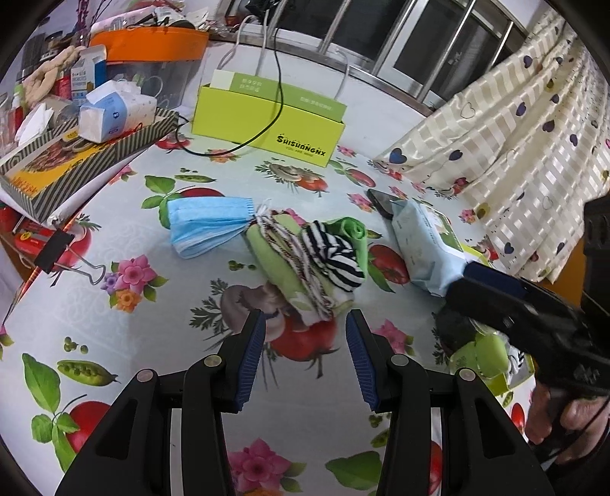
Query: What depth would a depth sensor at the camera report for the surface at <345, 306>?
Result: It's roughly 191 mm from the lens.
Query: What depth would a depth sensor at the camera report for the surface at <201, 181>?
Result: It's roughly 270 mm from the lens.
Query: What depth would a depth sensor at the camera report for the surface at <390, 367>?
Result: It's roughly 73 mm from the lens.
